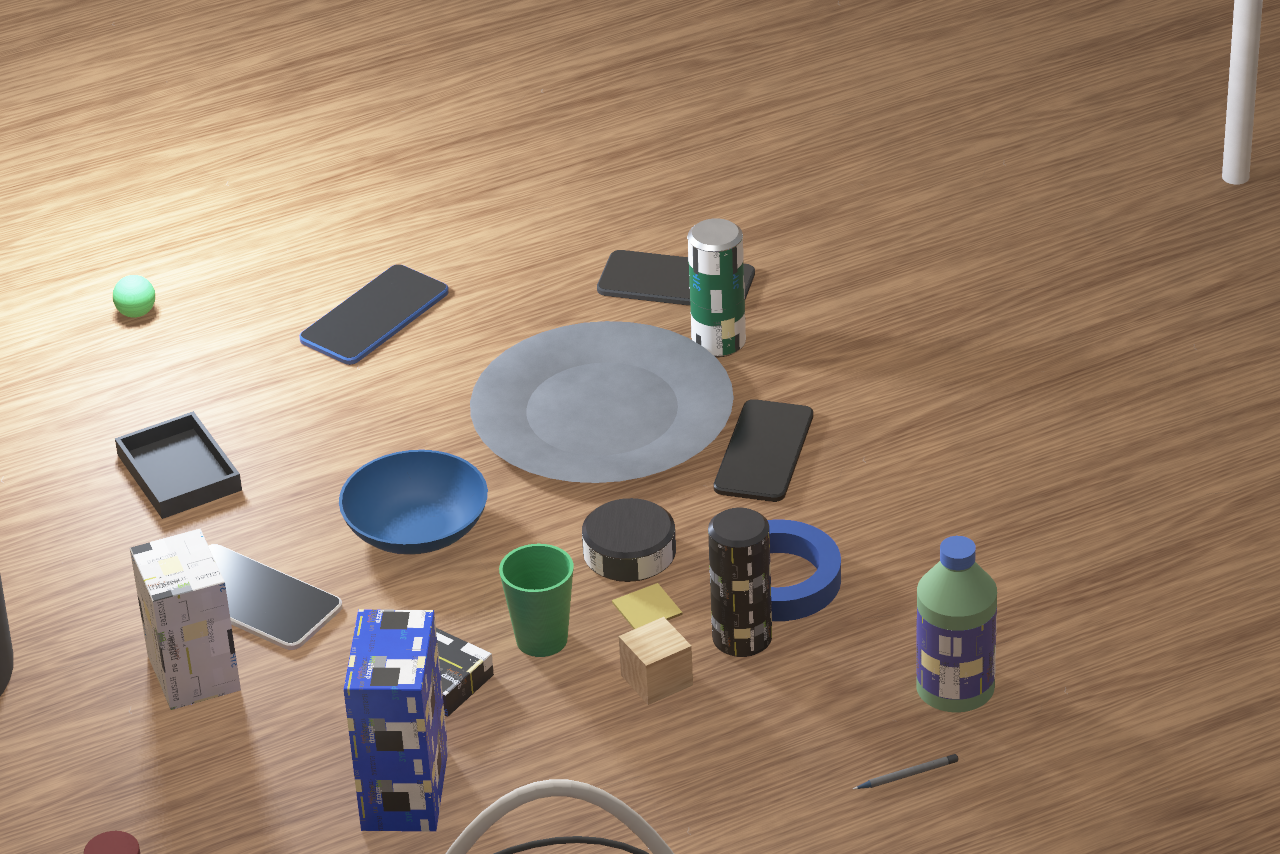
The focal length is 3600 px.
### Distance of the phone seen at [273, 600] from the lens?
10.7 feet

### Tell me the distance between the camera and the tile seen at [646, 606].
10.6 feet

### In the actual world, the tile seen at [646, 606] is how far from the plate seen at [601, 402]?
1.0 feet

### What's the distance from my viewpoint to the plate seen at [601, 402]?
11.4 feet

### delta depth point [147, 0] vs point [400, 813]?
3.6 feet

### Point [1080, 411] is how far from the camera?
11.3 feet

### In this image, which is closer: point [227, 303] or point [1009, 756]?
point [1009, 756]

